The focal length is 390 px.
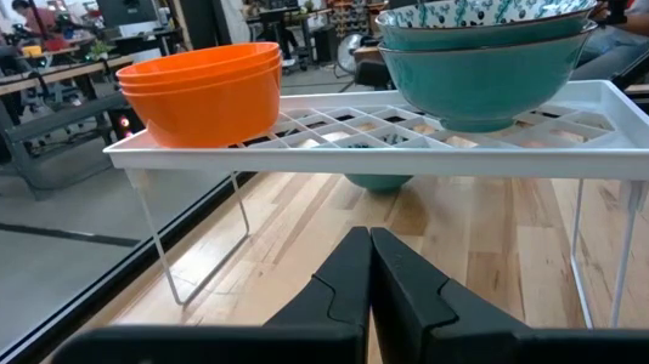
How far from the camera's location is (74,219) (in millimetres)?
2667

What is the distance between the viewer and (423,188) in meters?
0.489

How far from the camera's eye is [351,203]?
0.481m

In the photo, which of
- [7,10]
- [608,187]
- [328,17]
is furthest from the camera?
[328,17]

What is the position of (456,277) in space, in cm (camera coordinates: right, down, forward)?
(11.4, 8.2, 33.4)

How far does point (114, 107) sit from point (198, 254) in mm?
3501

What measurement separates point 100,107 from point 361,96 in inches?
141.87

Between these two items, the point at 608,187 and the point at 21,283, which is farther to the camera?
the point at 21,283

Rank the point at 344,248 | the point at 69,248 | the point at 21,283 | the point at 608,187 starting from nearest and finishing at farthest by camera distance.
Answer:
the point at 344,248 < the point at 608,187 < the point at 21,283 < the point at 69,248

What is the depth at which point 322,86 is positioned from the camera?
4.091 m

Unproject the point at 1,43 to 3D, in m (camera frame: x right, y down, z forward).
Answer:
(-2.324, -1.003, 2.894)

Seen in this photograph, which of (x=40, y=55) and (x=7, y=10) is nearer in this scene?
(x=40, y=55)

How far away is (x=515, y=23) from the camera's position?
7.43 inches

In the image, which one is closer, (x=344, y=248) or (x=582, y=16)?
(x=344, y=248)

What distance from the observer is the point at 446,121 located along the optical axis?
0.818 ft

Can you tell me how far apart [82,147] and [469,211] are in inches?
164.65

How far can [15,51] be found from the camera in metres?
2.805

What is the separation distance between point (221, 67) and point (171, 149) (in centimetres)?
6.7

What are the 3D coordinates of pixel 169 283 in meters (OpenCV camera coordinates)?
(-0.150, 0.099, 0.386)

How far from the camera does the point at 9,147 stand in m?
2.893

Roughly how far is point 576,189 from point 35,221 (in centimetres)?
321.8

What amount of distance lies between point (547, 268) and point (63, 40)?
11.670 ft

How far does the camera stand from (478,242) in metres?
0.374
